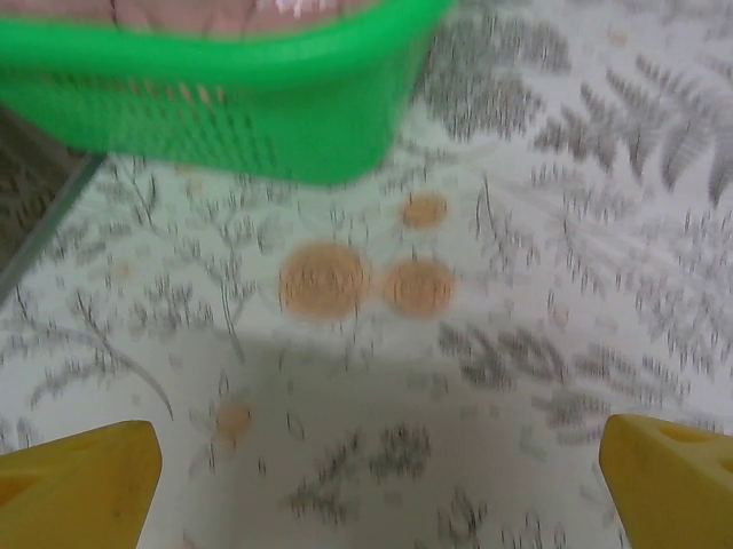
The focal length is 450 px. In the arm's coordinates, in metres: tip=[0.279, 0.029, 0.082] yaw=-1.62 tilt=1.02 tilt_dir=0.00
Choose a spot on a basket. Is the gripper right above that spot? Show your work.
Basket: at (304, 108)
Spot straight below the gripper: (395, 482)
Offset right in the picture ≈ -0.023 m
Offset up in the picture ≈ 0.109 m
Picture right, in the arm's axes = (cos(yaw), sin(yaw)) = (cos(-1.62), sin(-1.62)) = (-0.049, -0.999)
Picture up, in the arm's axes = (-sin(yaw), cos(yaw)) = (0.999, -0.049)
Move = offset right * picture right + offset up * picture up = -0.023 * (-0.049, -0.999) + 0.109 * (0.999, -0.049) = (0.110, 0.018) m
Target = tip + move = (0.279, 0.029) + (0.110, 0.018) = (0.389, 0.047) m
Distance to move = sqrt(0.110^2 + 0.018^2) = 0.111 m
Lined up (within 0.02 m)? 0.111 >= 0.02, so no
